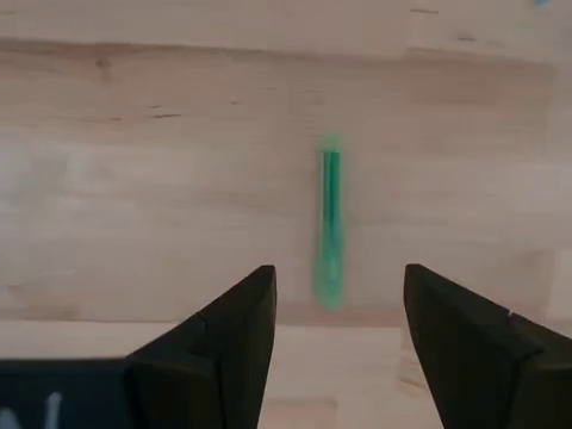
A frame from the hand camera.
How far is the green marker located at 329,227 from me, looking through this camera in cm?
Approximately 19.7 centimetres.
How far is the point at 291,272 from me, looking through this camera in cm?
Approximately 20.3 centimetres.
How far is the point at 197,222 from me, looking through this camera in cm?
Approximately 19.7 centimetres.
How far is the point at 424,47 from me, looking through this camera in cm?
Approximately 17.8 centimetres.
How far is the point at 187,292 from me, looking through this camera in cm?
Approximately 20.6 centimetres.
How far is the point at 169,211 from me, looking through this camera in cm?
Approximately 19.6 centimetres.
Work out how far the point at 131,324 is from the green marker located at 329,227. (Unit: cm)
They're about 11.8 centimetres apart.
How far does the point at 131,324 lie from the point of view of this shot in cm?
About 21.0 centimetres from the camera.
